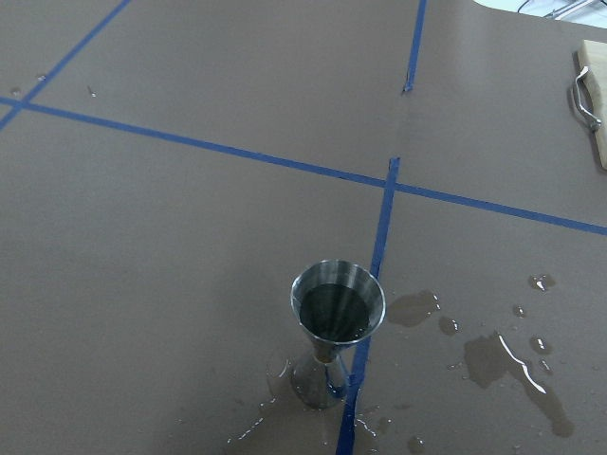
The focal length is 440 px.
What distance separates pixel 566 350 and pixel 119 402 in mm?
328

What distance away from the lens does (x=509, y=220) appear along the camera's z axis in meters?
0.410

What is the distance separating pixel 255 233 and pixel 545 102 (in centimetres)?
38.8

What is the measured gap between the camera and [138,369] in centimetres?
31.1

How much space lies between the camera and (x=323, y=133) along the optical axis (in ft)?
1.547

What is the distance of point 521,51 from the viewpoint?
58.7 cm

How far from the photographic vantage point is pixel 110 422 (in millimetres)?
289

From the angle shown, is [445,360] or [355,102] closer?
[445,360]

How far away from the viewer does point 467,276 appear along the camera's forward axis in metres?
0.371

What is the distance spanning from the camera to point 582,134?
490 millimetres

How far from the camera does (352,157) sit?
45.0cm

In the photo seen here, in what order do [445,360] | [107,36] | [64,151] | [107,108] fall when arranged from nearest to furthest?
[445,360], [64,151], [107,108], [107,36]

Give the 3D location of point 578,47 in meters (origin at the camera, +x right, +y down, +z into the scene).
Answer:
(0.375, -0.249, 0.600)

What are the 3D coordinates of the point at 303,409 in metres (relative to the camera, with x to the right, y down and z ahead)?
(0.000, 0.121, 0.299)

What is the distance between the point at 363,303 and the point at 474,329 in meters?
0.149

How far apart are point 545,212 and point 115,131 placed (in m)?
0.436

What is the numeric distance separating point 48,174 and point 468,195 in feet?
1.316

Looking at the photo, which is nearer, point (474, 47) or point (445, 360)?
point (445, 360)

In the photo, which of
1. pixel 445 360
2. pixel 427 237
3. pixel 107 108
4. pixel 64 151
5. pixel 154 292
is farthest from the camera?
pixel 107 108

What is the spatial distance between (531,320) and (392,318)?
0.111 metres

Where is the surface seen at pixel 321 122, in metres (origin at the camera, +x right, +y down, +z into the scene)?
(0.020, -0.117, 0.481)

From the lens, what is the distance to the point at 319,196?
416 millimetres

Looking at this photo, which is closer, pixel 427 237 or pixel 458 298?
pixel 458 298
